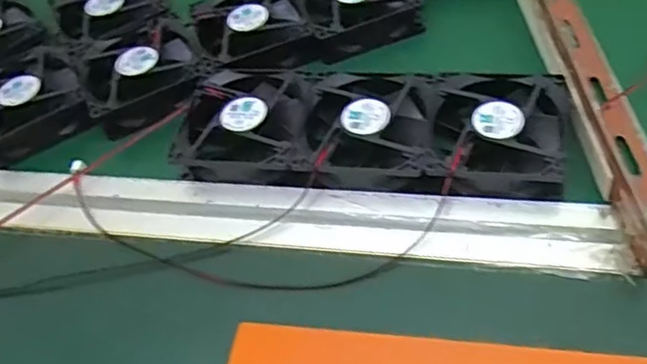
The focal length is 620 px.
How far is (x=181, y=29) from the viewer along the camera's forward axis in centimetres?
47.4

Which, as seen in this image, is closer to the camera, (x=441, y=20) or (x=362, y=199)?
(x=362, y=199)

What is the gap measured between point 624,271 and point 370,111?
0.173 metres

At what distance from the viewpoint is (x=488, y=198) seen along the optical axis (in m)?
0.353

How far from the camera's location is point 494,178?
0.346 metres

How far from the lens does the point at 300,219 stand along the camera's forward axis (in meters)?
0.371

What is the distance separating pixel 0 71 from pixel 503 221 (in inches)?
15.15

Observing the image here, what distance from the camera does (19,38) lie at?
0.511 metres

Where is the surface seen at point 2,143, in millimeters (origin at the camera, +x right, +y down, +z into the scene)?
(-211, -25, 436)

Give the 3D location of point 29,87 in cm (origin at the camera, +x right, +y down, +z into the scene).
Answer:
(-20.8, -6.7, 46.7)

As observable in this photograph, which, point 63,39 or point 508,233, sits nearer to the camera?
point 508,233

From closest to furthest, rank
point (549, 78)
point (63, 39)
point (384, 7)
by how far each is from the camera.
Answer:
point (549, 78) < point (384, 7) < point (63, 39)

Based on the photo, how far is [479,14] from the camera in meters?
0.454

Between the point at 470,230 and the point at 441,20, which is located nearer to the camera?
the point at 470,230

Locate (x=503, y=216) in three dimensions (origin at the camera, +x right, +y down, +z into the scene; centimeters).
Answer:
(10.3, 2.0, 34.6)

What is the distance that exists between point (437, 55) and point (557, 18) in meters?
0.088

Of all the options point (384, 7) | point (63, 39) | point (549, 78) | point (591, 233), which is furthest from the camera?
point (63, 39)

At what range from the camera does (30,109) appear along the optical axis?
461 millimetres

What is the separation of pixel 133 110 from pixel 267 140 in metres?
0.118

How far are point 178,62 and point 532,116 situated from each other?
0.810ft

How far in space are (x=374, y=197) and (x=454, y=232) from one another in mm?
55

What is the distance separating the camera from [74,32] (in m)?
0.501

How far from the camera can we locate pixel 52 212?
417 mm
